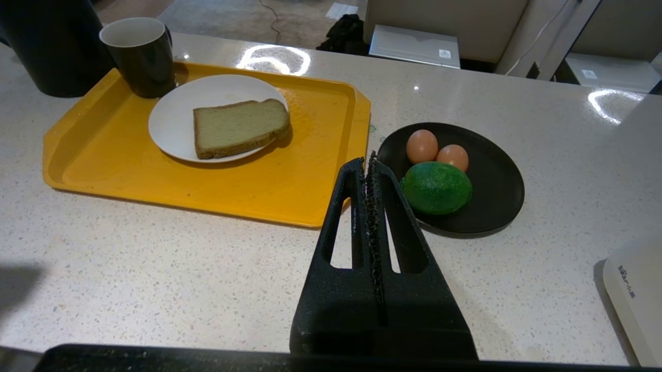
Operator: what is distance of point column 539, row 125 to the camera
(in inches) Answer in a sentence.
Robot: The distance between the lens and point column 539, row 125 is 22.1 in.
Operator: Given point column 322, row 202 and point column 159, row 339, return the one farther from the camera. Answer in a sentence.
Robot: Between point column 322, row 202 and point column 159, row 339, the greater distance from the camera belongs to point column 322, row 202.
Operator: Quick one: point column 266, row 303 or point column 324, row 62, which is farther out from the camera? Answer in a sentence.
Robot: Checking point column 324, row 62 against point column 266, row 303, the farther from the camera turns out to be point column 324, row 62.
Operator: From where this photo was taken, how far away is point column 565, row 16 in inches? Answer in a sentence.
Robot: From where the picture was taken, point column 565, row 16 is about 57.2 in away.
